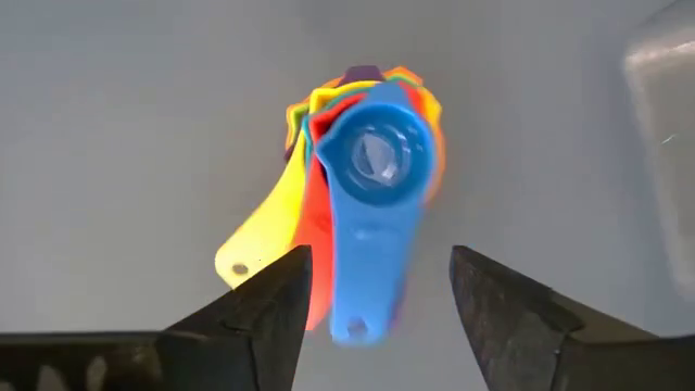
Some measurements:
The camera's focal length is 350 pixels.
fingertips to the stacked measuring cups at (x=368, y=164) ... 7.8 cm
